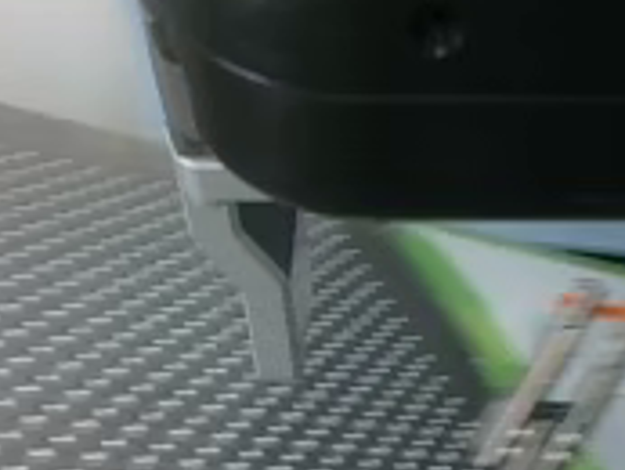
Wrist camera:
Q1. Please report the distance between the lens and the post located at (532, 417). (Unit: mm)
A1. 311 mm.

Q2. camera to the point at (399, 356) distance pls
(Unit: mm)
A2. 602 mm.

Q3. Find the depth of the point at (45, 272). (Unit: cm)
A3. 53.7 cm.

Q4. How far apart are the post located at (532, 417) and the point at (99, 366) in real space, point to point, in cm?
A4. 23.2 cm.

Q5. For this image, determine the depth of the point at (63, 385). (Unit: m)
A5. 0.461 m.

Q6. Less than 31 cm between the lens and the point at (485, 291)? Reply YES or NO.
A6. NO.

